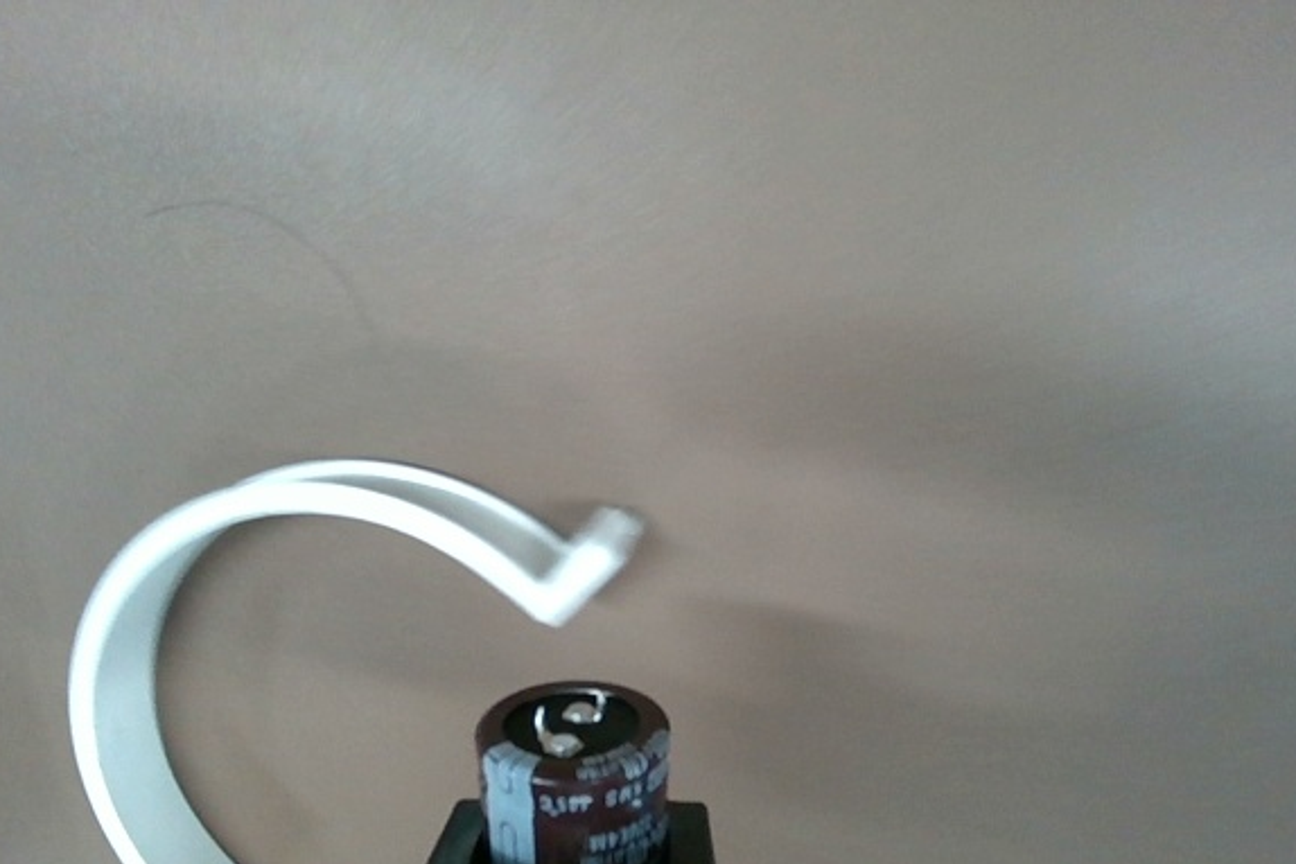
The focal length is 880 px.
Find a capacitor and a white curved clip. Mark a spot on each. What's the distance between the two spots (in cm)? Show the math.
Capacitor: at (572, 754), depth ≈ 13.2 cm
White curved clip: at (547, 574), depth ≈ 20.6 cm
Difference in the image plane ≈ 2.7 cm
Depth difference = 20.6 - 13.2 = 7.4 cm
Distance = √(difference in the image plane² + depth difference²) = √(2.7² + 7.4²) = 7.9 cm
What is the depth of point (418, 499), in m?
0.208
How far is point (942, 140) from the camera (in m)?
0.184
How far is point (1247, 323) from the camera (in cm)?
18.6
